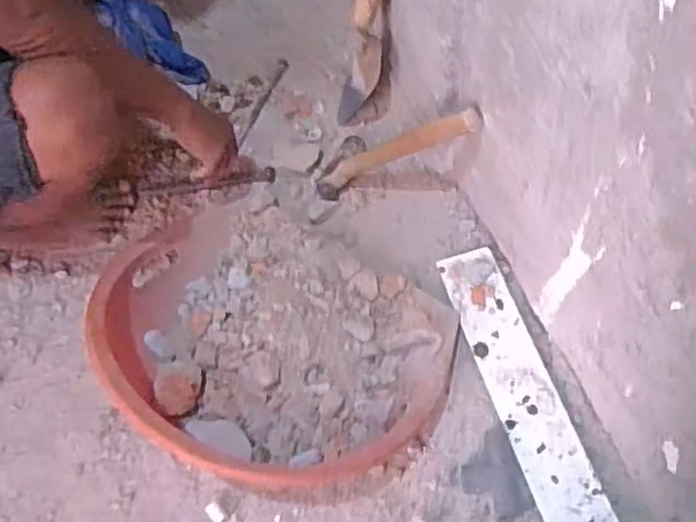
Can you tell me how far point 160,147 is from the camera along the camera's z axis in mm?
1176

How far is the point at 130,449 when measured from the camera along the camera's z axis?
0.96 m

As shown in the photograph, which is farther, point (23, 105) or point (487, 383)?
point (487, 383)

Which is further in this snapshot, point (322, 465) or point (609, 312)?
point (322, 465)

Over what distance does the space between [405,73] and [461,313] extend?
414mm

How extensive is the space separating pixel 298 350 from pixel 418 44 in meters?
0.48

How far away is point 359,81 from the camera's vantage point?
1.19m

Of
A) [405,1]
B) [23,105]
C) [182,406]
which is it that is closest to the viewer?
[23,105]

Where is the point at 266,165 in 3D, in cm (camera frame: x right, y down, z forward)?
(-13.1, -15.3, 116.8)

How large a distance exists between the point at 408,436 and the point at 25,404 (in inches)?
21.16

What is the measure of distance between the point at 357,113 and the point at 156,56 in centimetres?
35.0

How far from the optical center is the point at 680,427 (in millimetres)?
736

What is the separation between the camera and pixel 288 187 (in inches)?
45.15

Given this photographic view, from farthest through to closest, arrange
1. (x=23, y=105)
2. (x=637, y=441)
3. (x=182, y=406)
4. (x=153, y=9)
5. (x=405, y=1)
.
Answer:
(x=153, y=9) → (x=405, y=1) → (x=182, y=406) → (x=637, y=441) → (x=23, y=105)

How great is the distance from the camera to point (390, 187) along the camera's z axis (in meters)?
1.14

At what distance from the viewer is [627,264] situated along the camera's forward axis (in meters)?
0.71

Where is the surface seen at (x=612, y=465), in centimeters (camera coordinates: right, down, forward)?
(33.1, 25.7, 91.1)

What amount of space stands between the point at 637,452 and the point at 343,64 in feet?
2.54

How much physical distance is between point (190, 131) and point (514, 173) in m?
0.43

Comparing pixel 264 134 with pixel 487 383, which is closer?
pixel 487 383

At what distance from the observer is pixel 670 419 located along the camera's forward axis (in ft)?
2.46

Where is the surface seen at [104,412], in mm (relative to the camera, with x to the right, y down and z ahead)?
(-330, 206, 986)

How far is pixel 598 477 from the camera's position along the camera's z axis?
918 millimetres
